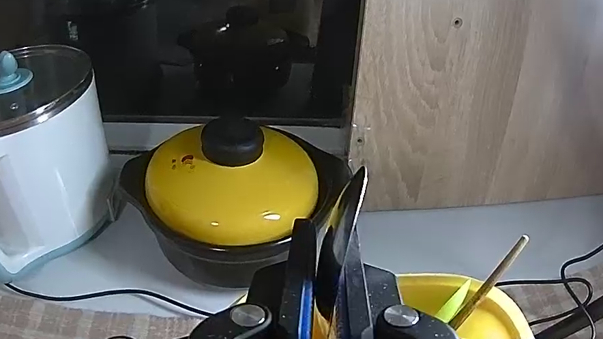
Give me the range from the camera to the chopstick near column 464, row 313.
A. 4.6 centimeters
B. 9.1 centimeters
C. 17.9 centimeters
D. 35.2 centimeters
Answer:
C
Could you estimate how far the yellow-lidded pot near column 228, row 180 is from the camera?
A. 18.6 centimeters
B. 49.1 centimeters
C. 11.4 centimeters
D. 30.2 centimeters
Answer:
D
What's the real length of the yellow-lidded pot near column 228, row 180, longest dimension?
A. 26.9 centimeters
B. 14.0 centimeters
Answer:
B
